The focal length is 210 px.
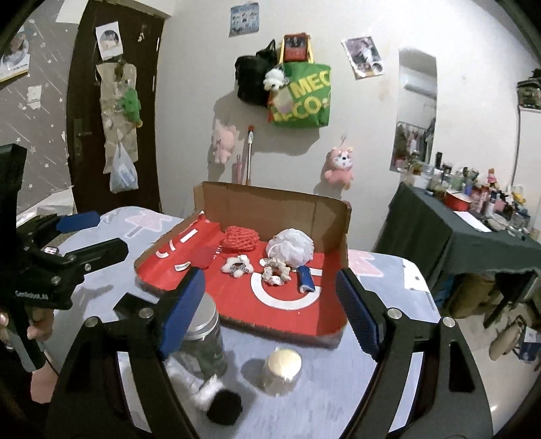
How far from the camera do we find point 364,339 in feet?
0.221

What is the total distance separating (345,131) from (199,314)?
4.076 feet

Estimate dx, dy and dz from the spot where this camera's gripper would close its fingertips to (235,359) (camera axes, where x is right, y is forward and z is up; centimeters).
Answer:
(-4.8, 10.8, -16.2)

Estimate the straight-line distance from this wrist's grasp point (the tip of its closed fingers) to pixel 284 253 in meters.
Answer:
0.283

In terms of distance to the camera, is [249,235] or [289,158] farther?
[289,158]

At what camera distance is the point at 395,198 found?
3.906 feet

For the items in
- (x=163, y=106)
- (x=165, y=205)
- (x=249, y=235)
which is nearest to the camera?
(x=249, y=235)

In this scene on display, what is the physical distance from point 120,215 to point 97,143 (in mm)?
793

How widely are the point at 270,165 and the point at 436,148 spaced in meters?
1.141

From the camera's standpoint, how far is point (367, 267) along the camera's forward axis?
1.415ft

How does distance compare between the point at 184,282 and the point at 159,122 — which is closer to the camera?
the point at 184,282

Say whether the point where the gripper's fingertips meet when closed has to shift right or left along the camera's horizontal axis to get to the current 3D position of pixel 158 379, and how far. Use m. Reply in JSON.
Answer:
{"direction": "left", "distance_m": 0.033}

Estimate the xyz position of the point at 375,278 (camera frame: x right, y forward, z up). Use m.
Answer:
(0.232, 0.398, -0.136)

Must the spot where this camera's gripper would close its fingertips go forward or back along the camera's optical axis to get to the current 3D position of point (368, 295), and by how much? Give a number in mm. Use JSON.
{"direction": "back", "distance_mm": 48}

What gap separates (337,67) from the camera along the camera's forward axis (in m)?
0.963

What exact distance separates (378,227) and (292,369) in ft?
4.473

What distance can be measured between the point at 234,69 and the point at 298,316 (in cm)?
140.2

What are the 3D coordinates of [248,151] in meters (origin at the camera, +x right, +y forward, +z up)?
(-0.135, 1.313, 0.420)

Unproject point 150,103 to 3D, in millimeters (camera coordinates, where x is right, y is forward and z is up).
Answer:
(-924, 1272, 876)

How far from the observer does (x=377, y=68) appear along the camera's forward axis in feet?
2.935

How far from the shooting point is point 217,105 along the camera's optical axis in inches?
48.75

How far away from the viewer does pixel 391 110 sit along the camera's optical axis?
3.241 ft

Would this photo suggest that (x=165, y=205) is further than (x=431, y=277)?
Yes

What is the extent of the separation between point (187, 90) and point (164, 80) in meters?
0.267

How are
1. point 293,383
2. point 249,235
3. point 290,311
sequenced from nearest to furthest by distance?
1. point 293,383
2. point 290,311
3. point 249,235

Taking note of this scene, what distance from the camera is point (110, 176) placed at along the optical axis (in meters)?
1.072

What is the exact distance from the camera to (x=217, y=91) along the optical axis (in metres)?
1.199
